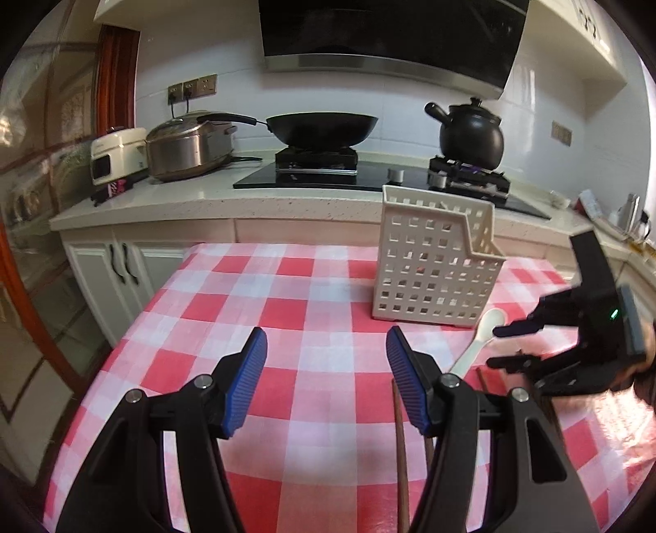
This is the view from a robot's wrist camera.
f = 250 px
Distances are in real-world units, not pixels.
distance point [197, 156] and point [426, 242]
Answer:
68.9 centimeters
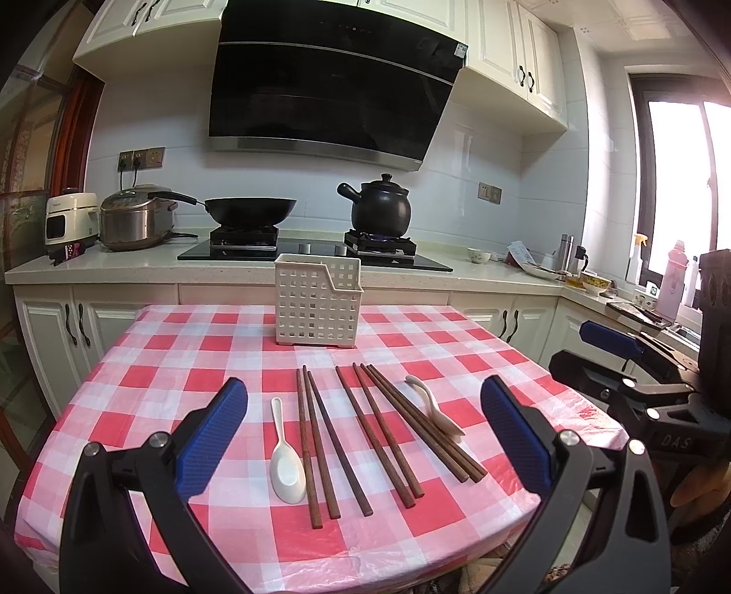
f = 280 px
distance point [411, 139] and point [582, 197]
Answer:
89.1 centimeters
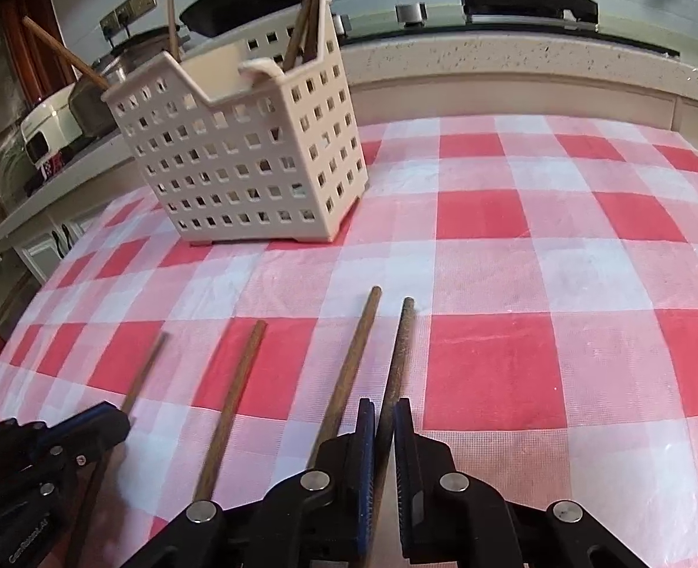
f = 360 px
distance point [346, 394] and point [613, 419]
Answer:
11.0 centimeters
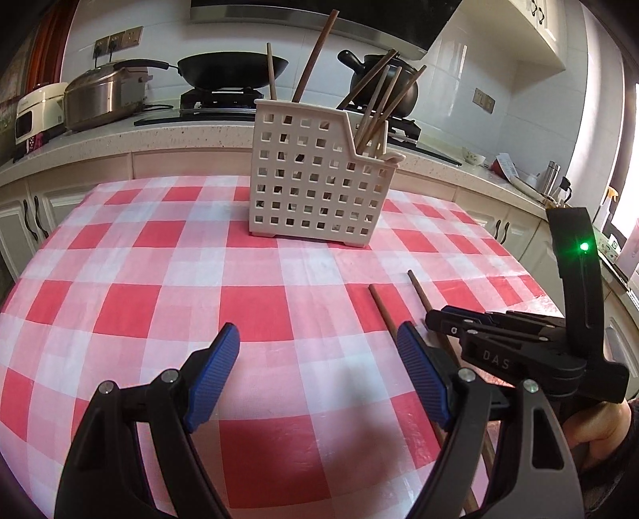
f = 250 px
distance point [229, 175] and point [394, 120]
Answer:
49.6 centimeters
